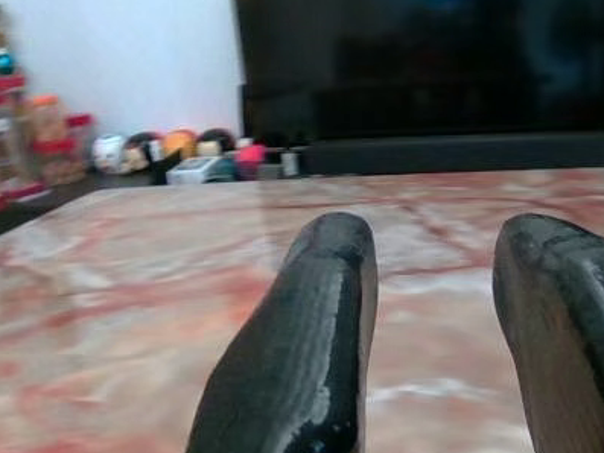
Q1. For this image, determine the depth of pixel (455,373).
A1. 356mm

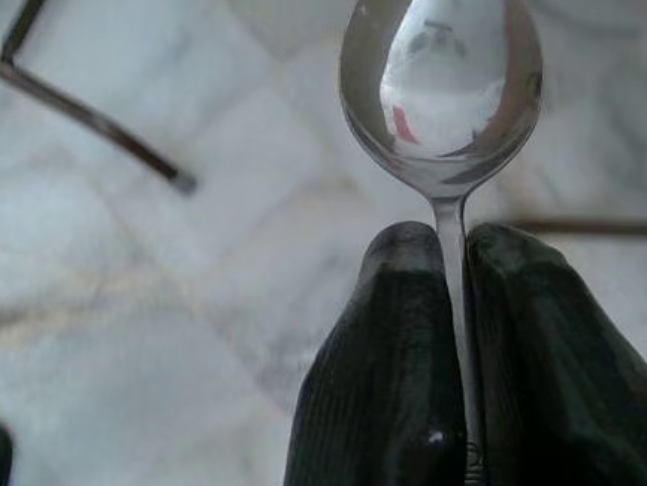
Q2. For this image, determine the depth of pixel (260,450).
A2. 677mm

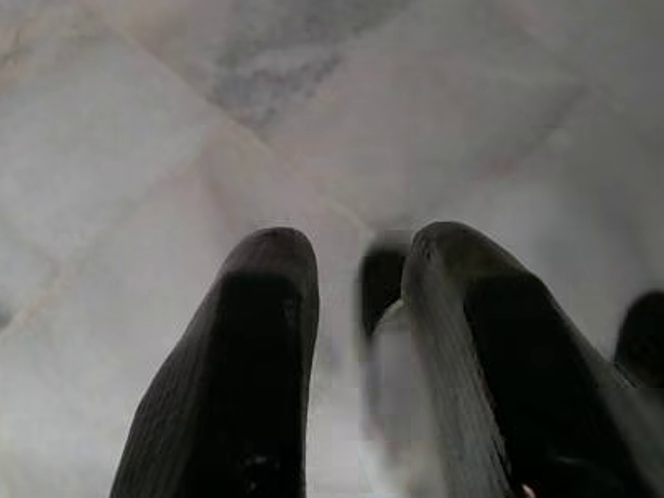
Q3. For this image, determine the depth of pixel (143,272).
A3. 682mm

